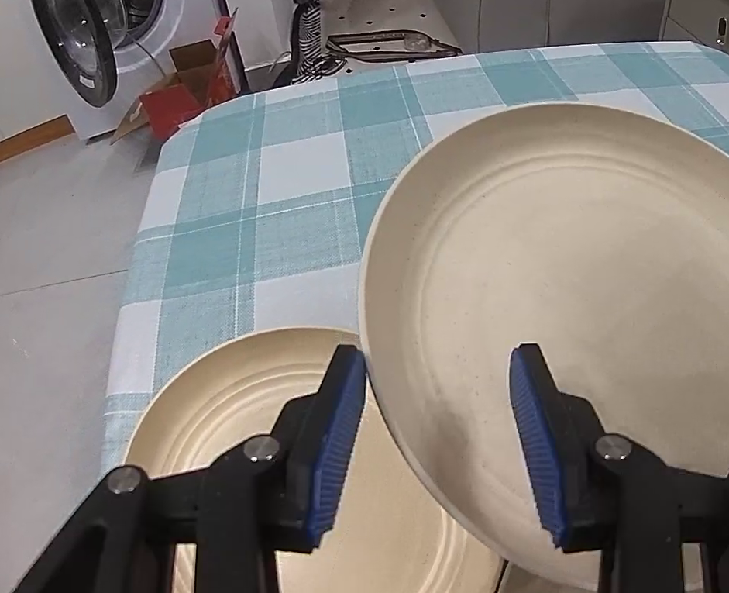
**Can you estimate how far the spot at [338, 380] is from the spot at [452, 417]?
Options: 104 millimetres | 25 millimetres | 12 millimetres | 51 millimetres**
51 millimetres

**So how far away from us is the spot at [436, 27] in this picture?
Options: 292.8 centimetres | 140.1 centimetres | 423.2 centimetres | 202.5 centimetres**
140.1 centimetres

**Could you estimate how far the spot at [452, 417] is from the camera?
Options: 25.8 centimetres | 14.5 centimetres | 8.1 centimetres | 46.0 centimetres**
14.5 centimetres

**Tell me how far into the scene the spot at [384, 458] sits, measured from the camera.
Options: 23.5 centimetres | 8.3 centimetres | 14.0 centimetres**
23.5 centimetres

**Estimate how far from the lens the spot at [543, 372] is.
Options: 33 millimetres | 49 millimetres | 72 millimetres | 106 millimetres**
106 millimetres

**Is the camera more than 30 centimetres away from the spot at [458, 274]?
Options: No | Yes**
No

